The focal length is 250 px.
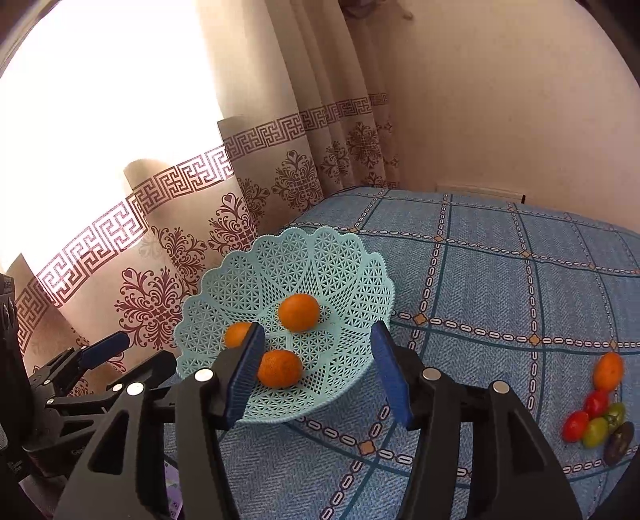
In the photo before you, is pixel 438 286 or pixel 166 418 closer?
pixel 166 418

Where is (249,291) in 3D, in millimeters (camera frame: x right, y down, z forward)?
(-84, 34, 292)

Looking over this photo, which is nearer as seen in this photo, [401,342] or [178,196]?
[401,342]

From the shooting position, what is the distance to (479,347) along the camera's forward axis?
0.179 meters

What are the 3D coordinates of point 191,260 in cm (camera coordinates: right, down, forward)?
(-22.3, -0.6, 39.5)

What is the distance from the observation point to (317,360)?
0.216m

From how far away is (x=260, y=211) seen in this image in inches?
20.77

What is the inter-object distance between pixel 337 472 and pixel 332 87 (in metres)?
0.731

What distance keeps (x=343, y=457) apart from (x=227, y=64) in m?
0.589

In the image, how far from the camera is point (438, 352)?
190 mm

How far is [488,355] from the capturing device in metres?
0.171

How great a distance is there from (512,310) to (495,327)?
31 mm

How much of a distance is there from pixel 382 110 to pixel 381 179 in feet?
1.179

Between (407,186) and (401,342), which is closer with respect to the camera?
(401,342)

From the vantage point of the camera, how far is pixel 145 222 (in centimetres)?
23.6

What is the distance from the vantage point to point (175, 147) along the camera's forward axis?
0.908 ft

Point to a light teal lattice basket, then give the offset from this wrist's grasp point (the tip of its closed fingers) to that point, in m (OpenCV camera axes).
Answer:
[320, 234], offset (0.001, -0.070, 0.150)

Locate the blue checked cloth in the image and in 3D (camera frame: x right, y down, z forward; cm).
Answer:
[500,280], at (20.6, 1.8, 22.3)

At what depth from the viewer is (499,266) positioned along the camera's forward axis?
0.237 metres
